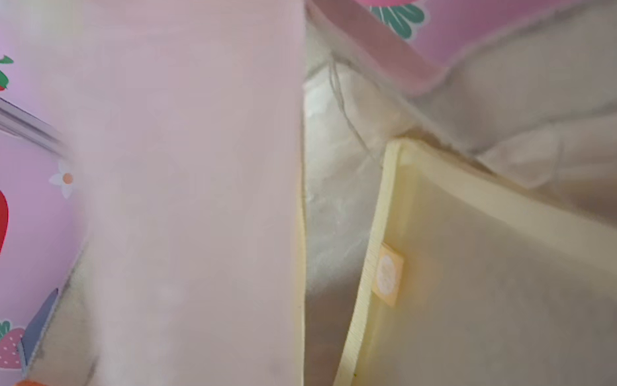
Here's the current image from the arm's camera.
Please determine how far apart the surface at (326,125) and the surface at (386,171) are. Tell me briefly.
About 3.6 centimeters.
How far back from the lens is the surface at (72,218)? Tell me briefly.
The camera is 76.1 centimeters from the surface at (72,218).
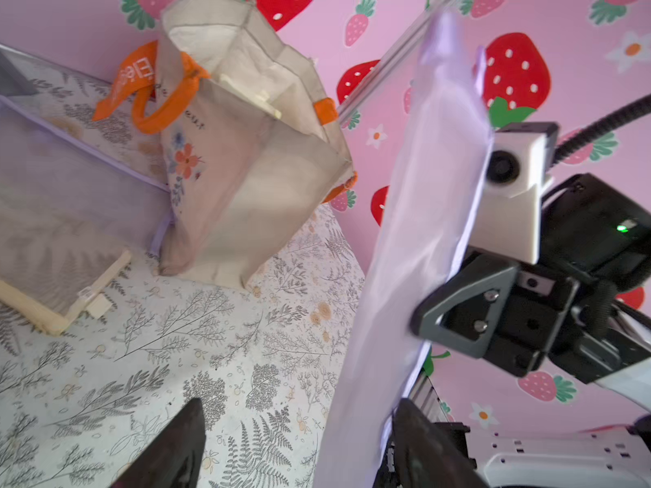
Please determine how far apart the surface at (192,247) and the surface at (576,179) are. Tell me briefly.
About 36.8 centimeters.
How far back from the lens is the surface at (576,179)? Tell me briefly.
The camera is 15.6 centimeters from the surface at (576,179).
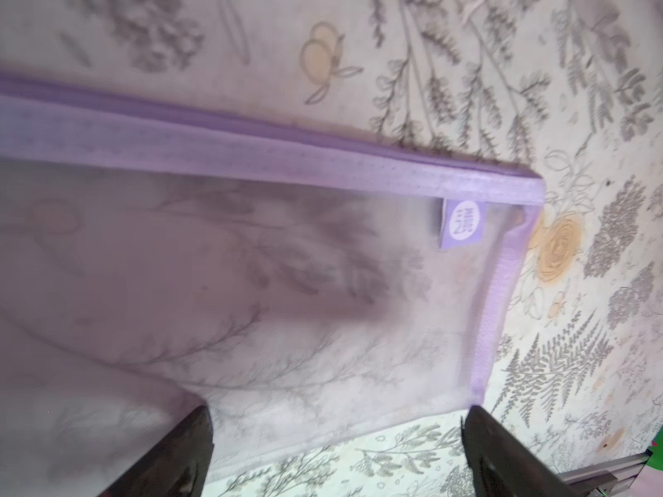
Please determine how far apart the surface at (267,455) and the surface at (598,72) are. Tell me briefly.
About 20.6 centimeters.
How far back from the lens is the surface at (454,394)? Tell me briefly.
The camera is 14.9 centimeters from the surface at (454,394).
